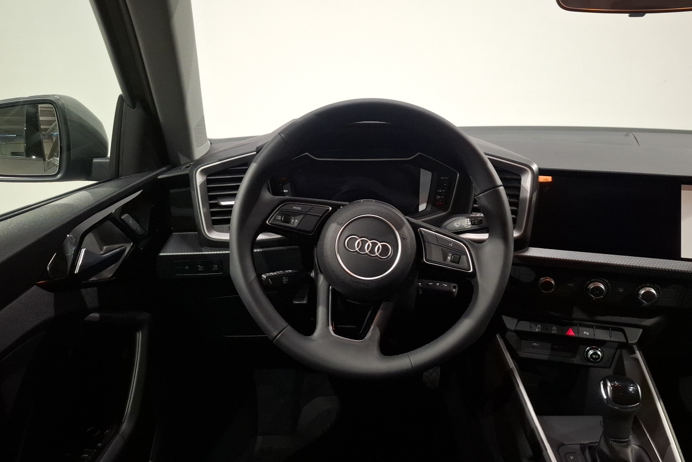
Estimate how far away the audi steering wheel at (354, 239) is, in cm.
69.4
